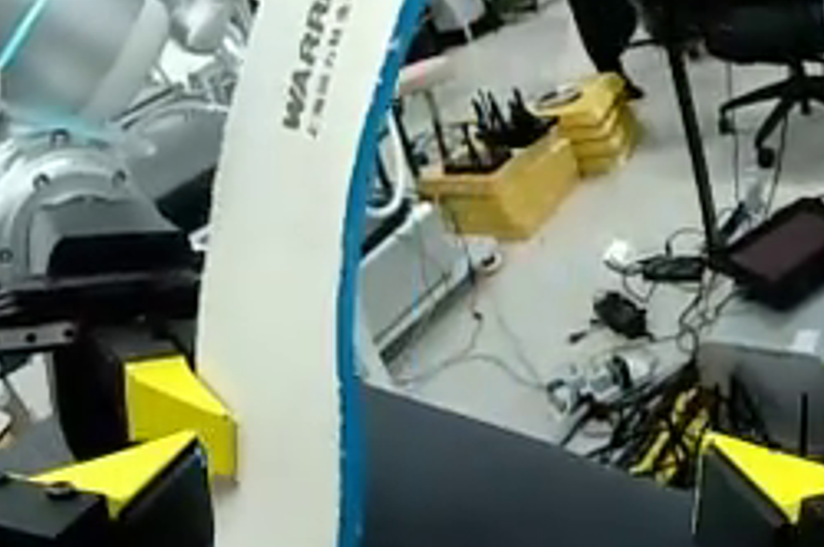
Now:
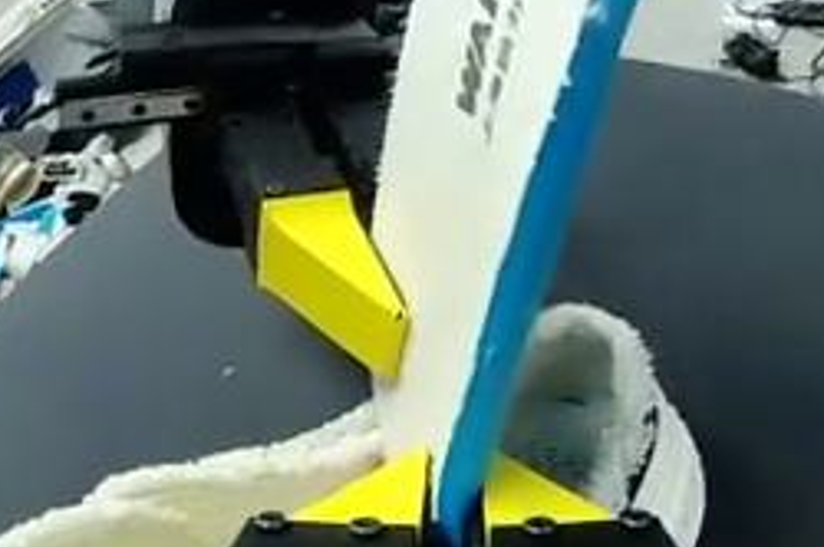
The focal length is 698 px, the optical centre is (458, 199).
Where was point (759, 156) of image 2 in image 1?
[526, 517]
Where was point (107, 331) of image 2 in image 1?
out of view
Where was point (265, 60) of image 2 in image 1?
moved
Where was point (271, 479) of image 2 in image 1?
out of view
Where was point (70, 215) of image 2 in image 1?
out of view
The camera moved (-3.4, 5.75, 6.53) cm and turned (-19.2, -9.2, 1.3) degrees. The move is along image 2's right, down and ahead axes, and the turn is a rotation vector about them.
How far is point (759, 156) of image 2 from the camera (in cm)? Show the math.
In image 1: (526, 517)
Lens distortion: too large to triangulate
Depth by eye ≈ 25.3 cm
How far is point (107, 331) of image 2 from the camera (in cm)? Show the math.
In image 1: out of view, so can't triangulate
Depth by eye ≈ 37.1 cm
